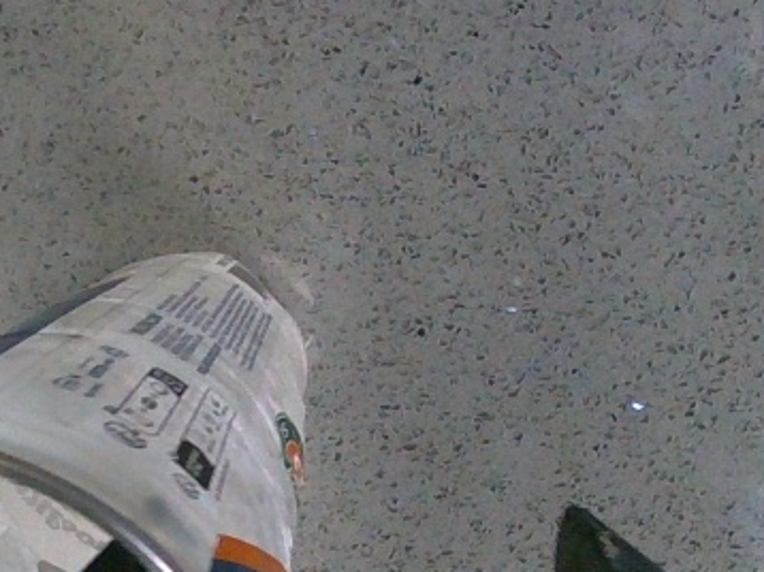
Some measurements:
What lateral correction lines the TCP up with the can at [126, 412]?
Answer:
Left 2.7 cm
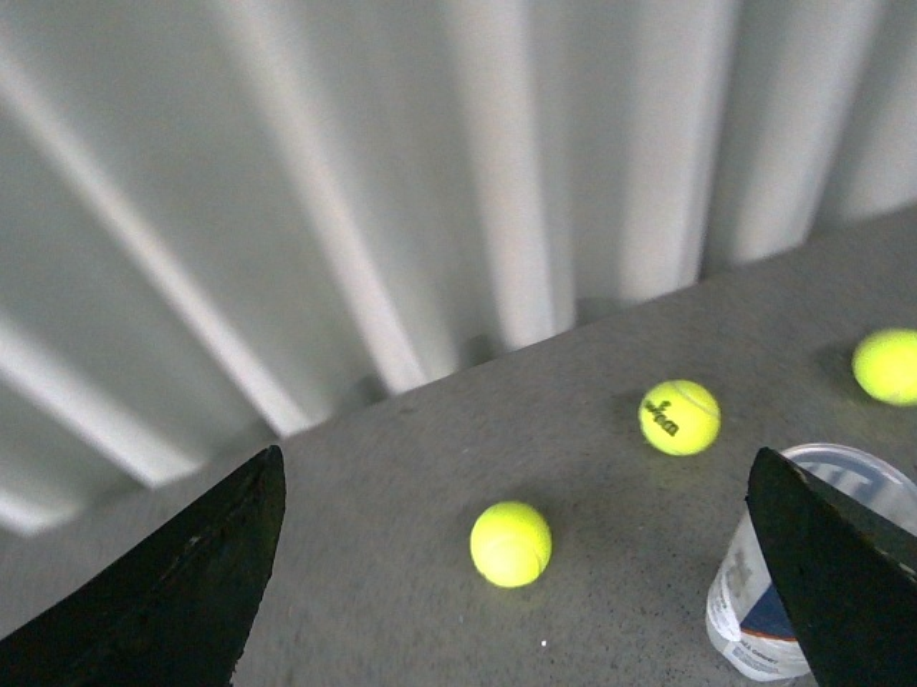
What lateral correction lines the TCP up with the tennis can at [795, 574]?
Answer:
Right 4.4 cm
